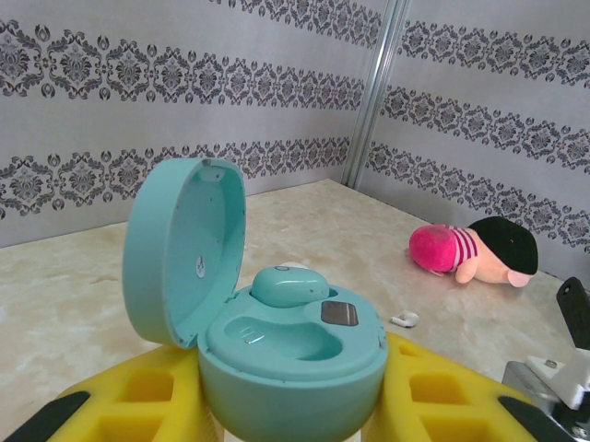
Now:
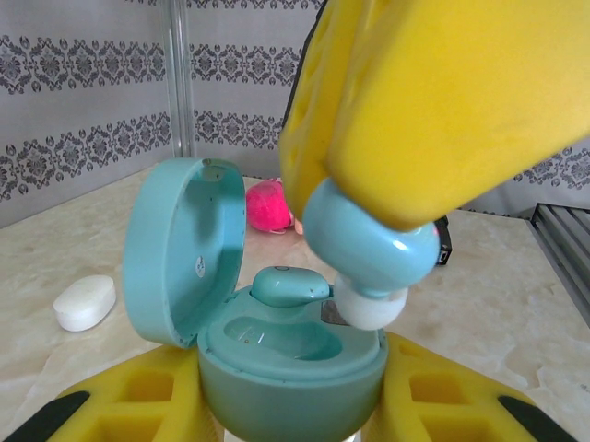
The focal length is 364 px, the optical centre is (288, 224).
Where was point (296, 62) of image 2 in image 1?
[487, 121]
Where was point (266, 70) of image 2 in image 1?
[454, 122]
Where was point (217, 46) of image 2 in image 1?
[413, 91]
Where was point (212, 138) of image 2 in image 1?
[380, 169]
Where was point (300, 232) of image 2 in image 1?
[459, 280]
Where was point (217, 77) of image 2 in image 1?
[403, 118]
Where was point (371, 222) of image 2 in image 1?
out of view
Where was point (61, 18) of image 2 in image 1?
[306, 54]
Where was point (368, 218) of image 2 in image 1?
out of view
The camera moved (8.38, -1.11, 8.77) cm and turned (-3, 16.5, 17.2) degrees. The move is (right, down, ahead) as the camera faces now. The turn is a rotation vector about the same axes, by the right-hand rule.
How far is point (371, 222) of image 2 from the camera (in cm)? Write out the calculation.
Same point in image 1: out of view, so can't triangulate
Depth by eye ~ 4.8 cm
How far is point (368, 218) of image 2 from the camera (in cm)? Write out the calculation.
Same point in image 1: out of view, so can't triangulate
Depth by eye ~ 4.8 cm
